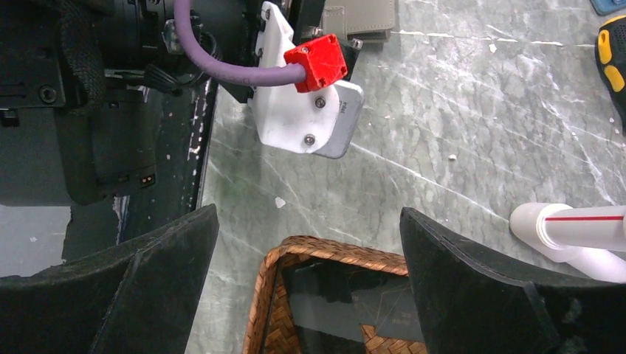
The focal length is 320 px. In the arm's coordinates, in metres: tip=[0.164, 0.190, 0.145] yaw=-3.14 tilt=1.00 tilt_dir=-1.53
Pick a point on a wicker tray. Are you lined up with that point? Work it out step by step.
Wicker tray: pixel (300, 247)
Spot straight below the gripper: (321, 216)
Offset right in the image ≈ -0.010 m
Offset up in the image ≈ -0.021 m
Image right, in the arm's axes = (cos(yaw), sin(yaw)) = (cos(-3.14), sin(-3.14)) = (-1.000, -0.002)
Image up, in the arm's axes = (-sin(yaw), cos(yaw)) = (0.002, -1.000)
Move = offset right × image right + offset up × image up = -0.010 × (-1.000, -0.002) + (-0.021) × (0.002, -1.000) = (0.010, 0.021) m
Goal = tip + move = (0.164, 0.190) + (0.010, 0.021) = (0.174, 0.211) m
Length of the move = √(0.010² + 0.021²) = 0.023 m
Lined up (within 0.02 m)? 0.023 ≥ 0.02, so no
